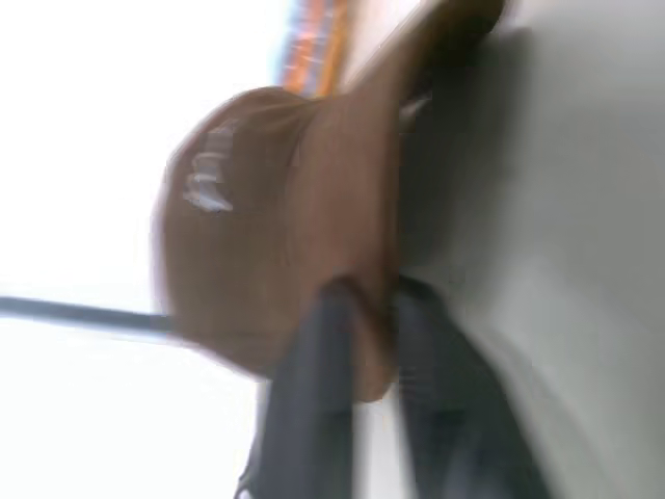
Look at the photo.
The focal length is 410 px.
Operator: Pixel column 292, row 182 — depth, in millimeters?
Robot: Roughly 157 mm
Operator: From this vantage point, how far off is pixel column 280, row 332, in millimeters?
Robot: Roughly 163 mm
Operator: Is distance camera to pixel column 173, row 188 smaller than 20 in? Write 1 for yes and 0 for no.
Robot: 1
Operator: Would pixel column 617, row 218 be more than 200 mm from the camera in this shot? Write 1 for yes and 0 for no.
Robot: 0
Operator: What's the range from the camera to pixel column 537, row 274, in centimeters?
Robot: Roughly 9.8 cm
